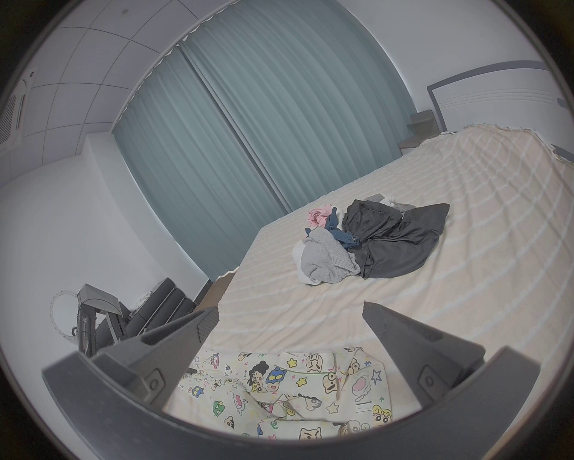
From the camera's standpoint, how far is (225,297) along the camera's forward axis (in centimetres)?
74.4

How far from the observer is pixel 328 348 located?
11.37 inches

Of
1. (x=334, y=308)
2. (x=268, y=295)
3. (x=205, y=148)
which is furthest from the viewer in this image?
(x=205, y=148)

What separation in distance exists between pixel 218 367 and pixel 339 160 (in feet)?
5.46

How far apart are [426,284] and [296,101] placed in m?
1.60

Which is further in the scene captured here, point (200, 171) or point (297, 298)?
point (200, 171)

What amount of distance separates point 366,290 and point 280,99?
63.05 inches

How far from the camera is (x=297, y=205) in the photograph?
1.62 m

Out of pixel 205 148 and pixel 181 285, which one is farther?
pixel 181 285

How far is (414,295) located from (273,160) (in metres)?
1.48

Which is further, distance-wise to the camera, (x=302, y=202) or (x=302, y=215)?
(x=302, y=202)

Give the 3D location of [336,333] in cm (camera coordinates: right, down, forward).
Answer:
(11.4, 23.8, 30.8)

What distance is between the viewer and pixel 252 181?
155.5 cm

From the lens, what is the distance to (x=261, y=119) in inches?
49.60

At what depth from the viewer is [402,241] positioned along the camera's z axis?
0.36 m

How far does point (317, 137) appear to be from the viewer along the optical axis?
1.31m

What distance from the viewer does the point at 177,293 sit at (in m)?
1.65

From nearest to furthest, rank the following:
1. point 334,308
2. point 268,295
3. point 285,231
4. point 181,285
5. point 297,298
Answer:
point 334,308 → point 297,298 → point 268,295 → point 285,231 → point 181,285

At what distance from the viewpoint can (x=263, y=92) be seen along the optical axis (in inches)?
45.17

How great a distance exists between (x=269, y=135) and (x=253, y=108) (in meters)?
0.31

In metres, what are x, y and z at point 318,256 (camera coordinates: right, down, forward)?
(0.101, 0.083, 0.485)

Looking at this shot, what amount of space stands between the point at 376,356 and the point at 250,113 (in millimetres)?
1765

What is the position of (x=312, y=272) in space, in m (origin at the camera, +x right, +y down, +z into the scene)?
(0.082, 0.135, 0.476)
